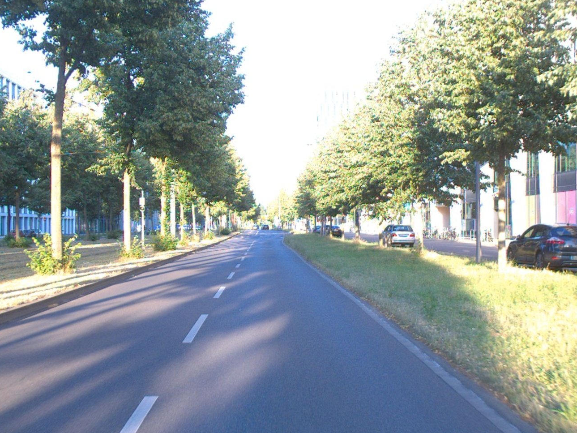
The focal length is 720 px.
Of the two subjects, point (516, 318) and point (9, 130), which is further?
point (9, 130)

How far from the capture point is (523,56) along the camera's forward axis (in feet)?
59.2

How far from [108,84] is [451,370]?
2299 centimetres

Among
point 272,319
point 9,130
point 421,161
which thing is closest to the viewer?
point 272,319

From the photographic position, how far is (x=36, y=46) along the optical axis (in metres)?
17.9

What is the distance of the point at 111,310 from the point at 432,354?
253 inches

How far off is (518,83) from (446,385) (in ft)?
45.1

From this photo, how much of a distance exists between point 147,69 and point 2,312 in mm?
19341

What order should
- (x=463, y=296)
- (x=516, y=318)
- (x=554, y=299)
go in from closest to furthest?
(x=516, y=318), (x=554, y=299), (x=463, y=296)

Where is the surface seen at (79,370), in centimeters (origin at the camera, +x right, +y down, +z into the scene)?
(-220, 154, 755)

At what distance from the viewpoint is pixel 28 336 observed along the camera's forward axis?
384 inches

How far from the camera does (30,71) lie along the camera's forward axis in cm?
1940

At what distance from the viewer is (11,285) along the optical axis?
16537 mm

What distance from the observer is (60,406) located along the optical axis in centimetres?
600

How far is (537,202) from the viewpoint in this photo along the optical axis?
171ft

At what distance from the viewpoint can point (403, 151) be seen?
2976cm

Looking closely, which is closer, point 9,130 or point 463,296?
point 463,296

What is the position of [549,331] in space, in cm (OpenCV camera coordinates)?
(330, 138, 915)

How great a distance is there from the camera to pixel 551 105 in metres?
17.6

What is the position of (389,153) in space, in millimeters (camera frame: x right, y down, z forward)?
(4250, -2514, 30503)

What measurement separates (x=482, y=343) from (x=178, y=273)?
15379 mm

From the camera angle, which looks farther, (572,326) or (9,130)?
(9,130)

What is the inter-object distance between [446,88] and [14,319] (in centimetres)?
1215
